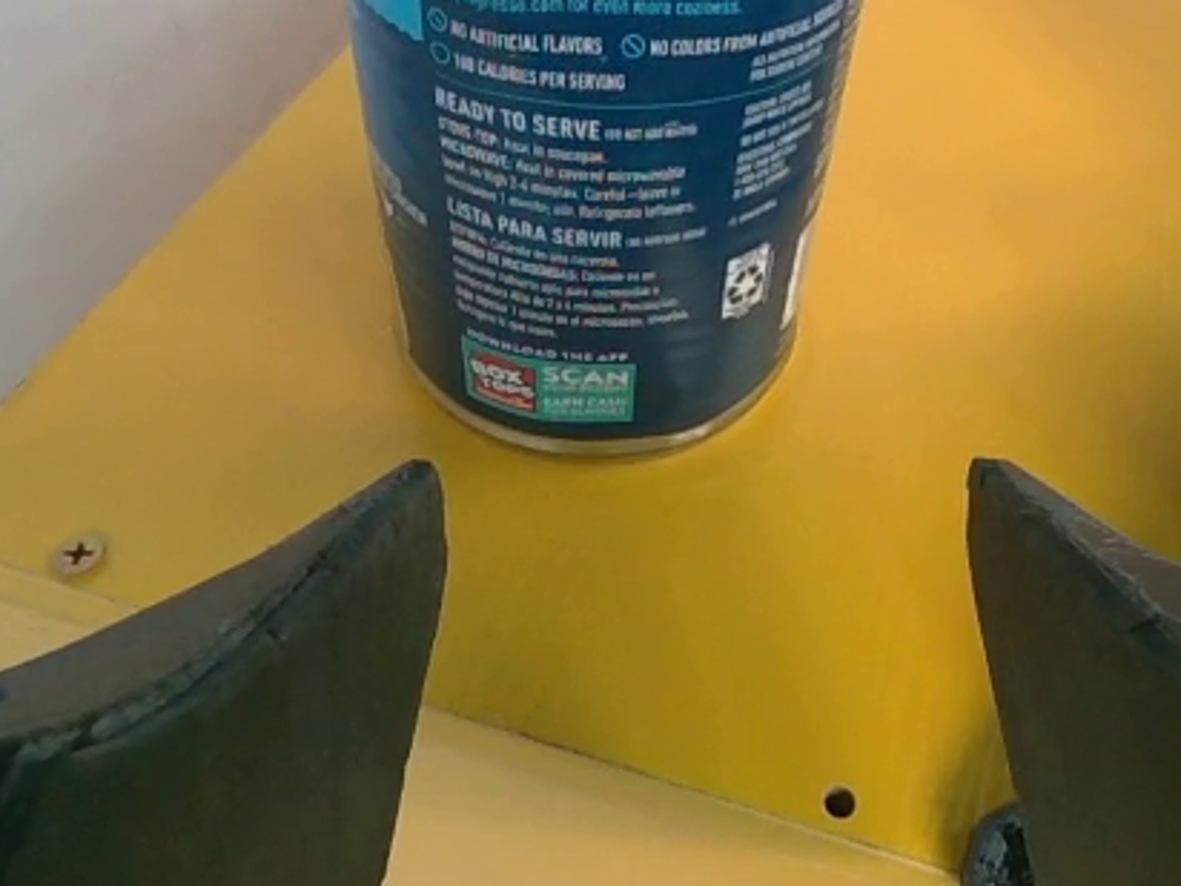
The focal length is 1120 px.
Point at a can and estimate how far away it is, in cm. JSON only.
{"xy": [606, 67], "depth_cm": 15.7}
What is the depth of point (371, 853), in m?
0.119
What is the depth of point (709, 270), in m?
0.190
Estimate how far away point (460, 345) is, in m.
0.203
